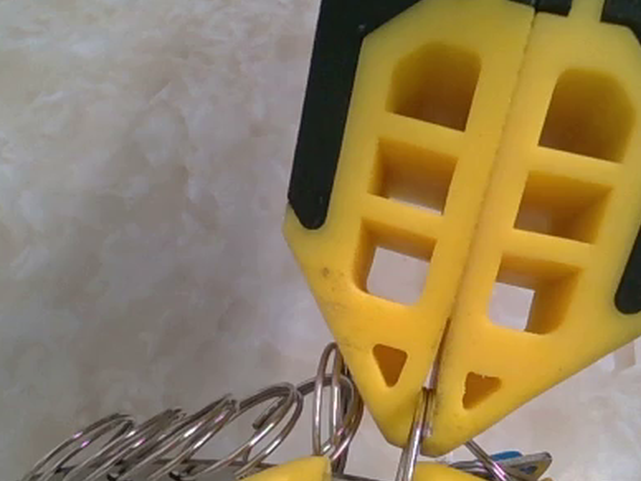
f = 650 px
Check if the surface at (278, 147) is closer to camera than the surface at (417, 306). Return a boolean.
false
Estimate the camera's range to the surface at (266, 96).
~38.4 cm
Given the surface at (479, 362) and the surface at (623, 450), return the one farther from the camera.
the surface at (623, 450)
